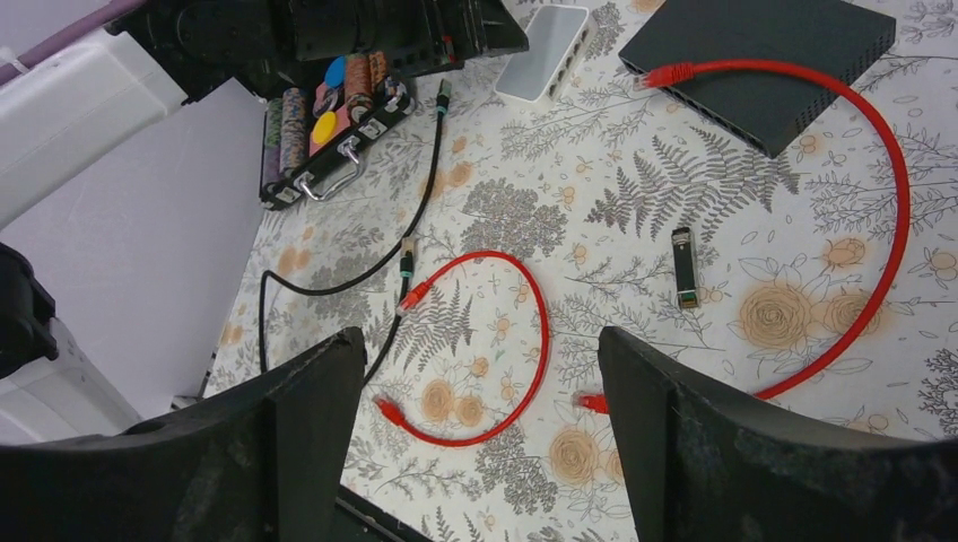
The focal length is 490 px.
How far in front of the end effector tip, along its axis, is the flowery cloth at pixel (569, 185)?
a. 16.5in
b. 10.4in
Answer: b
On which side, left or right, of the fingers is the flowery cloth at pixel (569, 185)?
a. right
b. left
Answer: a
